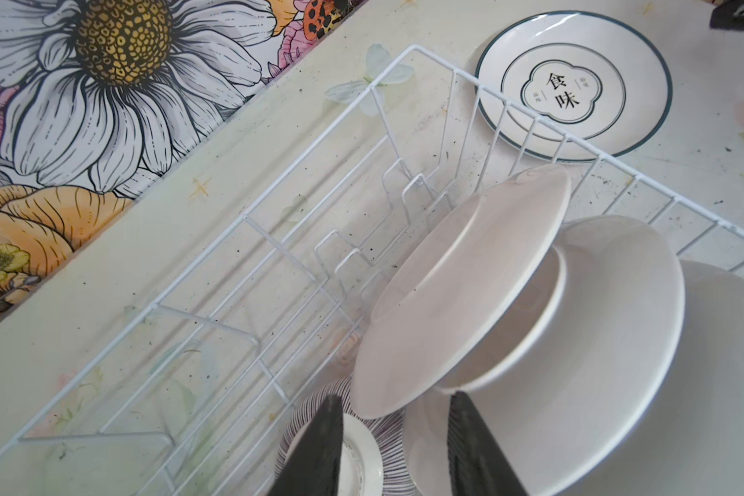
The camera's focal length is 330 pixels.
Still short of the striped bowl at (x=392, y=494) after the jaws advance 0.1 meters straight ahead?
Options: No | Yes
No

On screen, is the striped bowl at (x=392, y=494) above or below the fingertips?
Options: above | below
below

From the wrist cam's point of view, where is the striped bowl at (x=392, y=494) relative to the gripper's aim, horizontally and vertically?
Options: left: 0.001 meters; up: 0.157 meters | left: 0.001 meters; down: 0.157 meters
left: 0.001 meters; down: 0.157 meters

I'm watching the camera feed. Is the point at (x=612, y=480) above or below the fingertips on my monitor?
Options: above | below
below

